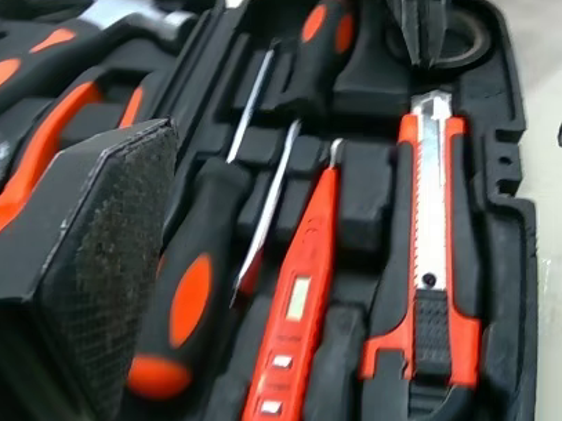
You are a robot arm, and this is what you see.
point (x=403, y=280) or point (x=65, y=253) in front:
point (x=65, y=253)
camera proximity point (x=47, y=134) vs point (x=314, y=405):
point (x=314, y=405)
depth to point (x=240, y=185):
22.9 centimeters
point (x=31, y=380) distance to camera:
6.3 centimeters
depth at point (x=541, y=314):
19.4 centimeters
